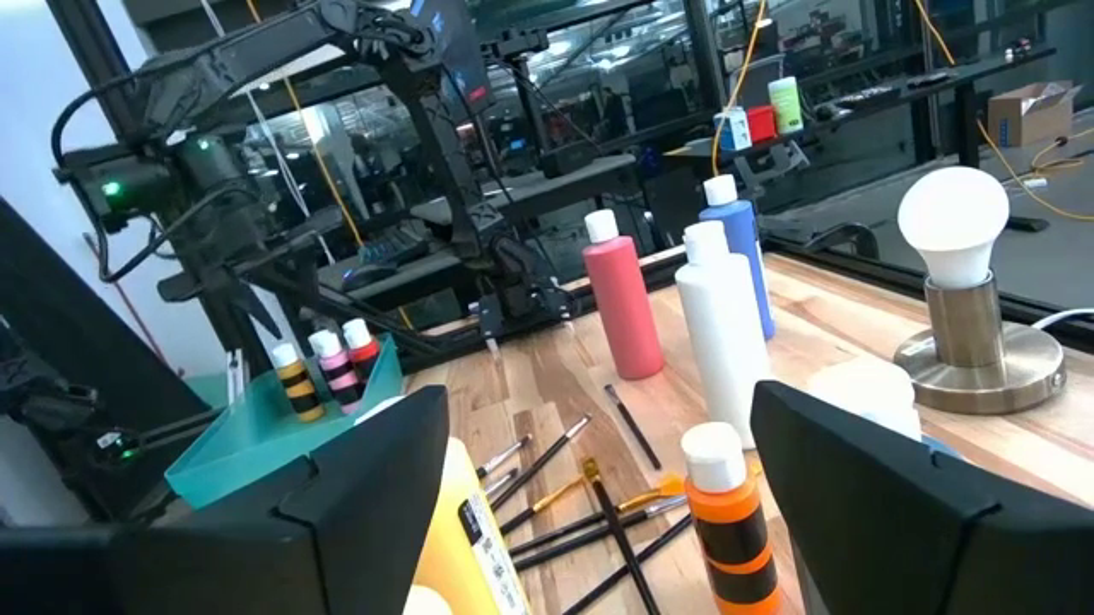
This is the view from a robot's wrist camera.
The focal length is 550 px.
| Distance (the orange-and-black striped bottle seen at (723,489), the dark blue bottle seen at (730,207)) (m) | 0.329 |
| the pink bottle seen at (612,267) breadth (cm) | 4.6 |
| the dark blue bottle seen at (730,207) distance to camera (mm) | 514 |
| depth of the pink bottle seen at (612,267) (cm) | 51.5 |
